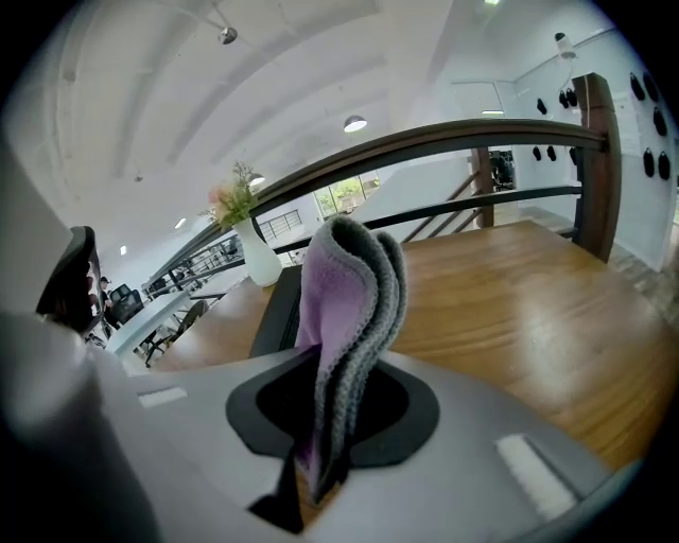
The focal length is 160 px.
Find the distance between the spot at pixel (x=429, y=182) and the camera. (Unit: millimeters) 1640 millimeters
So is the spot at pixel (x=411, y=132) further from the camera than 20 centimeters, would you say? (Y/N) Y
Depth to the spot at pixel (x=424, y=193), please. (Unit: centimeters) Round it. 167 centimeters
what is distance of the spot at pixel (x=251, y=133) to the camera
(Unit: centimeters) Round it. 375 centimeters
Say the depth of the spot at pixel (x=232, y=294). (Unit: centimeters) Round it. 52 centimeters
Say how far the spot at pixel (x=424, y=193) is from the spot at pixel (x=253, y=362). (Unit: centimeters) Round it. 215 centimeters
